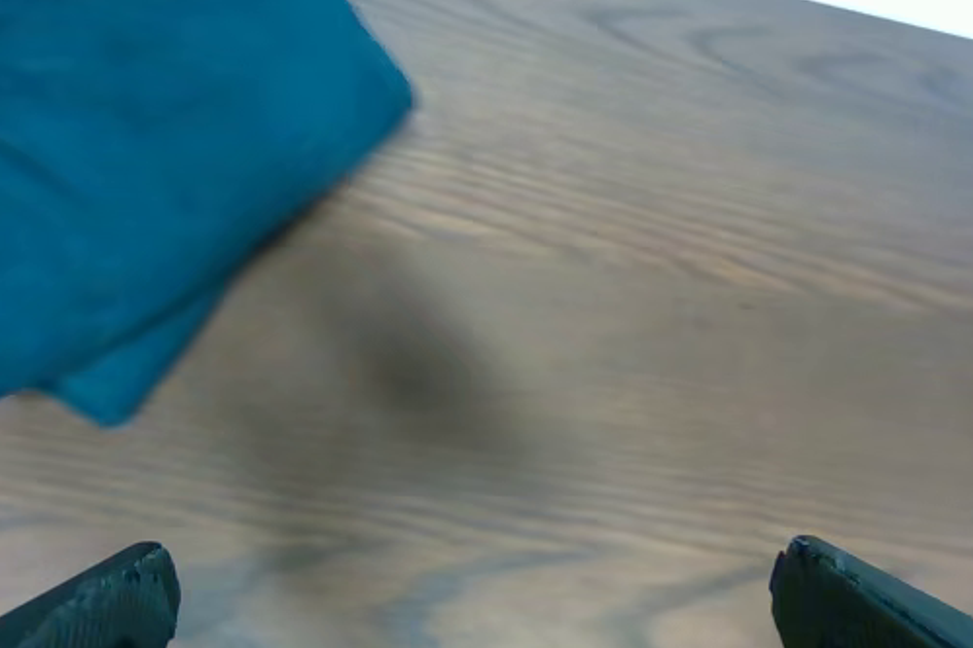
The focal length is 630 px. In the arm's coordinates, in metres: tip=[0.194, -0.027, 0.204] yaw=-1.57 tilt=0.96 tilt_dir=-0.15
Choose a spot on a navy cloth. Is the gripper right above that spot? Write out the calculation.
Navy cloth: at (98, 137)
Spot straight below the gripper: (366, 642)
Offset right in the picture ≈ -0.141 m
Offset up in the picture ≈ 0.193 m
Picture right, in the arm's axes = (cos(yaw), sin(yaw)) = (cos(-1.57), sin(-1.57)) = (0.001, -1.000)
Picture up, in the arm's axes = (-sin(yaw), cos(yaw)) = (1.000, 0.001)
Move = offset right * picture right + offset up * picture up = -0.141 * (0.001, -1.000) + 0.193 * (1.000, 0.001) = (0.193, 0.141) m
Goal = tip + move = (0.194, -0.027) + (0.193, 0.141) = (0.387, 0.114) m
Distance to move = sqrt(0.193^2 + 0.141^2) = 0.239 m
Lined up (within 0.02 m)? 0.239 >= 0.02, so no
